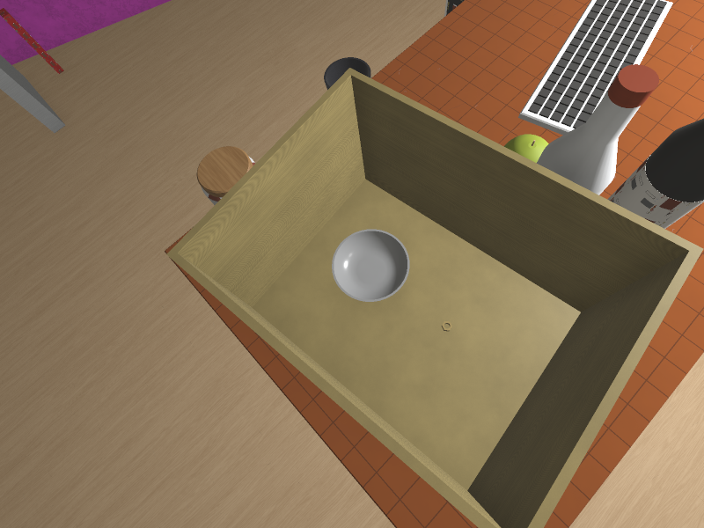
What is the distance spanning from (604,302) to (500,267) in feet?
0.47

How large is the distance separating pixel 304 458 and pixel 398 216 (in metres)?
1.11

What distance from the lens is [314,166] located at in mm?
508

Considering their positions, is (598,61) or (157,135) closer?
(598,61)

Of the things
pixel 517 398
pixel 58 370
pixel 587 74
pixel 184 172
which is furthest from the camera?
pixel 184 172

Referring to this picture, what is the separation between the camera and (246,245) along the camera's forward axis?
0.49 metres

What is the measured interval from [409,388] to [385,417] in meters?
0.05

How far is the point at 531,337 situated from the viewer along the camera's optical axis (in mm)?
533

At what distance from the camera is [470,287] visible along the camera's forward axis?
22.37 inches

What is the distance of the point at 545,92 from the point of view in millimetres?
663

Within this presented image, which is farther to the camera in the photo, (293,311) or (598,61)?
(598,61)

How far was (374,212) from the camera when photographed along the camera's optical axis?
24.86 inches

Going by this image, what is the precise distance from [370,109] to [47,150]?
7.629 feet

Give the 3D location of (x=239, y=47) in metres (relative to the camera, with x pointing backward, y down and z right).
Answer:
(-2.189, -1.226, -0.637)

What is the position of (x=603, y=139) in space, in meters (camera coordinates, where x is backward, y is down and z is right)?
(-0.358, -0.116, 0.233)

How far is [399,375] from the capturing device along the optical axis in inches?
21.03

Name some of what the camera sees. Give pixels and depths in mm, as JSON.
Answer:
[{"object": "keyboard", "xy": [593, 61], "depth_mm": 676}, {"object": "bowl", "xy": [370, 265], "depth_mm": 594}]

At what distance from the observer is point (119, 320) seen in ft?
5.43
